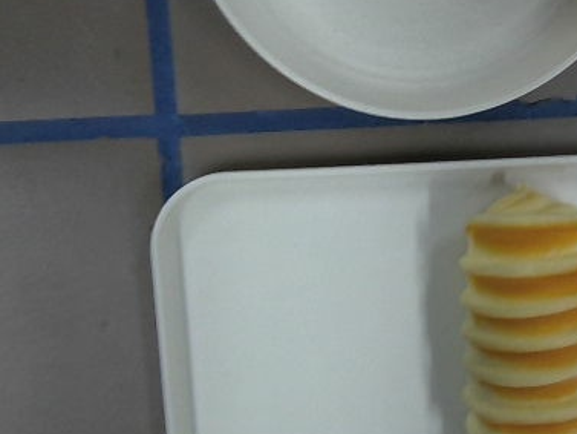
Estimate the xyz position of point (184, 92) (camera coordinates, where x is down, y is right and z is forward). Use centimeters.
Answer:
(-5.5, -4.6, 32.0)

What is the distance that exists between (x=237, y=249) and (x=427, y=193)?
0.092 m

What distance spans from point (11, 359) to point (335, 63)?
20.6 centimetres

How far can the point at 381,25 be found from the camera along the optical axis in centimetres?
30.6

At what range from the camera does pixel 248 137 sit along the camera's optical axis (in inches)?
12.76

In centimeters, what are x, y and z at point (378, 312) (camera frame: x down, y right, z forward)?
(4.6, 4.3, 34.1)

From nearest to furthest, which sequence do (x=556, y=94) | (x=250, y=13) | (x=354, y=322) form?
(x=250, y=13), (x=556, y=94), (x=354, y=322)

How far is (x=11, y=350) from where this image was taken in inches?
13.82

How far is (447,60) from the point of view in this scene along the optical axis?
30.7cm

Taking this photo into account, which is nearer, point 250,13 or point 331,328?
point 250,13

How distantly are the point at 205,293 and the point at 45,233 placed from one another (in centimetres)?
7.7

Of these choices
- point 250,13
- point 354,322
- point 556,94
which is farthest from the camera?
point 354,322

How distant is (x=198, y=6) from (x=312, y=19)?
1.98 inches

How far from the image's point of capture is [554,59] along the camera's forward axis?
0.942ft

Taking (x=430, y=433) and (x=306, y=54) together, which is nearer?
(x=306, y=54)

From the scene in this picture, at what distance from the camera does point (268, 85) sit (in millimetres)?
318

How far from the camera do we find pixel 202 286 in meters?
0.339

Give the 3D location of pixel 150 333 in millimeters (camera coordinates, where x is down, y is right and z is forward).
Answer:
(55, -65, 347)

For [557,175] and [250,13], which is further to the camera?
[557,175]

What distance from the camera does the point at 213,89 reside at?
0.320m

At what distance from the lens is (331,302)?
13.39 inches

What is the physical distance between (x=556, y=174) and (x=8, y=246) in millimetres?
254

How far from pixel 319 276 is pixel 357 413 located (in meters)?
0.073
